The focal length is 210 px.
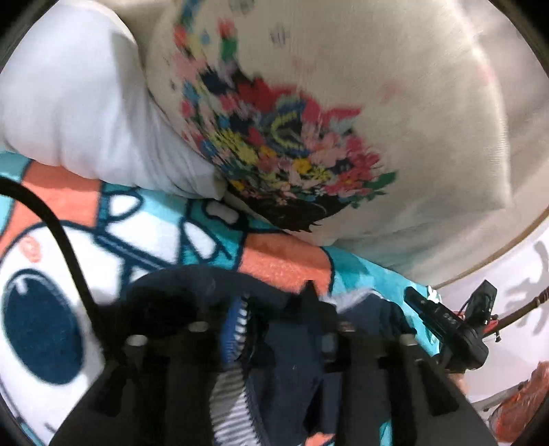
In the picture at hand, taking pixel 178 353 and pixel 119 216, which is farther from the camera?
pixel 119 216

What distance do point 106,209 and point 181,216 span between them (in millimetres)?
87

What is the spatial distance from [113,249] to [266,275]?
0.17 metres

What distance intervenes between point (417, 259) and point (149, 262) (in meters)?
0.41

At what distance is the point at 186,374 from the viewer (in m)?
0.05

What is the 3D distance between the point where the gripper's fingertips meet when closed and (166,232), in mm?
131

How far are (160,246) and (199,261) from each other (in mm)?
44

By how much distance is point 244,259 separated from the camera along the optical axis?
23.7 cm

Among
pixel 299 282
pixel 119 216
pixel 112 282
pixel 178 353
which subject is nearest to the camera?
pixel 178 353

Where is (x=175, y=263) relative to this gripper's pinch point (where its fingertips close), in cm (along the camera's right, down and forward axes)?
(-9.5, -0.3, 5.7)

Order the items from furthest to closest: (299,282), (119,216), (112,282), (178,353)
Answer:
(299,282) → (119,216) → (112,282) → (178,353)

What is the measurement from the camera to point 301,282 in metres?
0.27

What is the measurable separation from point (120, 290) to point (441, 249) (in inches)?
17.73

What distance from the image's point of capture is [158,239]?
18.8cm

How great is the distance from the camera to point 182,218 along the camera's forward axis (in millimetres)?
213

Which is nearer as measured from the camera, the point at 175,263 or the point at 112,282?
the point at 112,282

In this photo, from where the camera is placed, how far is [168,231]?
7.80 inches

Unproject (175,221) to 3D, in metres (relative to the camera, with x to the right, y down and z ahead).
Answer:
(-0.104, -0.010, 0.208)

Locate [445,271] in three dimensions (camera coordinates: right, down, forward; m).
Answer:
(0.415, 0.098, 0.375)

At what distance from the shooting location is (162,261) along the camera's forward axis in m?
0.18

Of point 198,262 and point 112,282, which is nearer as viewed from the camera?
point 112,282

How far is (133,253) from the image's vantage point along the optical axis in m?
0.17

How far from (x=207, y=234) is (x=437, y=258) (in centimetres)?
40.5

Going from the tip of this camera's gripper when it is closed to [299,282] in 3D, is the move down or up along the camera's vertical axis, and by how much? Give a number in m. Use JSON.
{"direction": "down", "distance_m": 0.032}

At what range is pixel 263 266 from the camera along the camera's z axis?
0.25 m

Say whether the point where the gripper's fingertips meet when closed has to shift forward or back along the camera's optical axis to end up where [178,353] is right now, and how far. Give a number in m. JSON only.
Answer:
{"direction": "back", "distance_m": 0.071}

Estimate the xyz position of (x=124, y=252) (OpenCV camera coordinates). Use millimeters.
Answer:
(-140, 21, 161)
